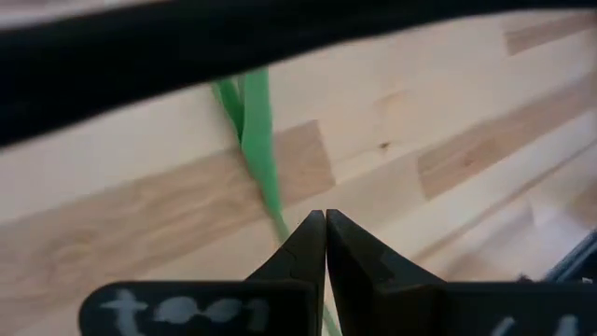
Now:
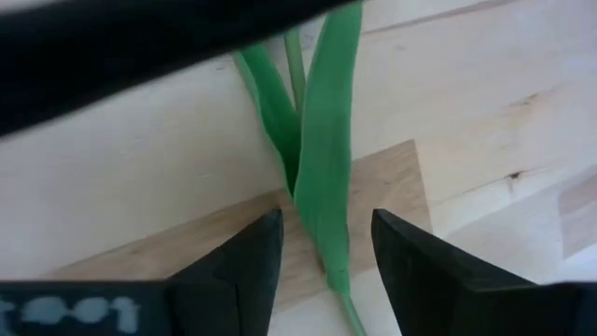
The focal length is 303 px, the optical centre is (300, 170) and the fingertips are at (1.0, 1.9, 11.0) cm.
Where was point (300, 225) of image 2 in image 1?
[246, 173]
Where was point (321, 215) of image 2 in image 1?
[259, 164]
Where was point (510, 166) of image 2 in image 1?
[381, 139]
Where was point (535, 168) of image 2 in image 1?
[399, 140]
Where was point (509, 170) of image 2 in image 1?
[381, 140]
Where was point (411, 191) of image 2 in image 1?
[317, 153]
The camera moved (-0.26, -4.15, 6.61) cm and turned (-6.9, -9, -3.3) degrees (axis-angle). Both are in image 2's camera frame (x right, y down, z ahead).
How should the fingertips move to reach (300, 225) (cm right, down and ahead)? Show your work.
Match in image 1: (246, 173)
Lens distortion: small
Corrected for the turn = (246, 173) rotated by (6.9, 9, 3.3) degrees = (295, 135)
Shift in y = 135 - 225 = -90 px
Pixels from centre = 135 - 170 = -35 px
Depth = (focal length · move down - pixels from centre · move ahead) / shift = (303 · (-4.15) - (-35) · 6.61) / (-90) = (-1257.45 - (-231.35)) / (-90) = -1026.1 / (-90) = 11.4 cm
Right of the camera = (x - centre x) · depth / focal length = (300 - 300) · 11.4 / 303 = 0.0 cm
Down from the camera = (y - centre y) · depth / focal length = (225 - 170) · 11.4 / 303 = 2.1 cm
From the fingertips = (right, down, depth) - fingertips = (0.0, 2.1, 11.4) - (1.0, 1.9, 11.0) = (-1.0, 0.2, 0.4) cm
Between the fingers? yes
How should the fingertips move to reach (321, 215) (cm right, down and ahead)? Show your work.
Match in image 1: (259, 164)
Lens distortion: small
Corrected for the turn = (259, 164) rotated by (6.9, 9, 3.3) degrees = (308, 126)
Shift in y = 126 - 215 = -89 px
Pixels from centre = 126 - 170 = -44 px
Depth = (focal length · move down - pixels from centre · move ahead) / shift = (303 · (-4.15) - (-44) · 6.61) / (-89) = (-1257.45 - (-290.84)) / (-89) = -966.61 / (-89) = 10.9 cm
Right of the camera = (x - centre x) · depth / focal length = (321 - 300) · 10.9 / 303 = 0.8 cm
Down from the camera = (y - centre y) · depth / focal length = (215 - 170) · 10.9 / 303 = 1.6 cm
From the fingertips = (right, down, depth) - fingertips = (0.8, 1.6, 10.9) - (1.0, 1.9, 11.0) = (-0.2, -0.3, -0.1) cm
Between the fingers? yes
